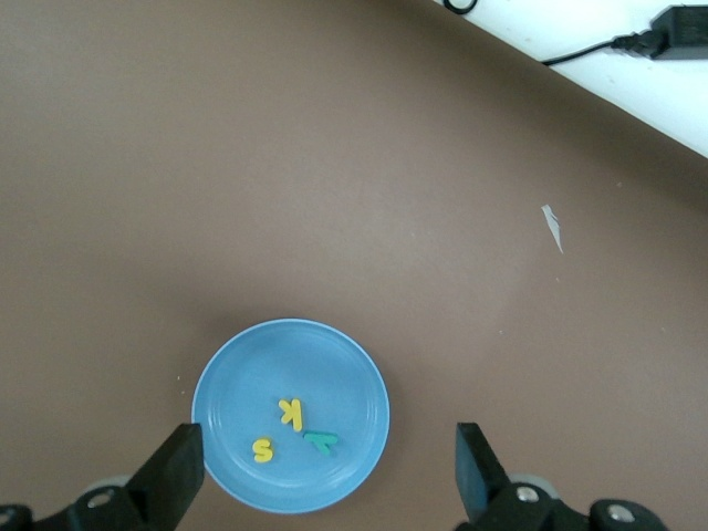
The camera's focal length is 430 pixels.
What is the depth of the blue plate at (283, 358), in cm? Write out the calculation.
Real size ≈ 19.7 cm
Edge pixels: (265, 323), (319, 508)
Size in pixels = √((319 − 265)² + (508 − 323)²) = 193 px
Depth = focal length × real size / size in pixels = 430 × 19.7 / 193 = 43.9 cm
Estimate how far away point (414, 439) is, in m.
0.46
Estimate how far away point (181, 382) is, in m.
0.45
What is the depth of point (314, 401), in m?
0.45
